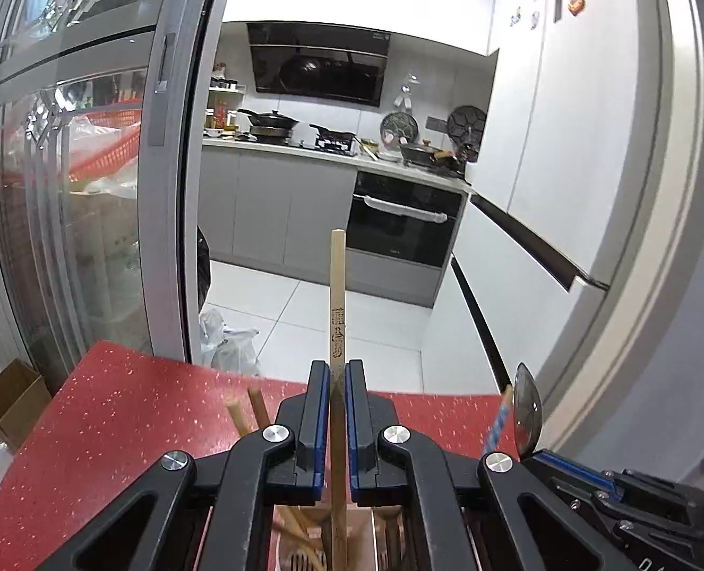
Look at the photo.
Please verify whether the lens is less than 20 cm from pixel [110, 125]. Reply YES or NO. NO
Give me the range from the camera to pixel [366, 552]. About 19.2 cm.
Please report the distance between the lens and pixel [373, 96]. 194.3 cm.
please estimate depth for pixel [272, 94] Around 199.4 cm.
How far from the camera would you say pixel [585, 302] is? About 46.1 cm.
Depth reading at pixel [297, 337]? Looks like 153.3 cm.
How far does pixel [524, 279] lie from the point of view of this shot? The camera is 67.6 cm from pixel [524, 279].
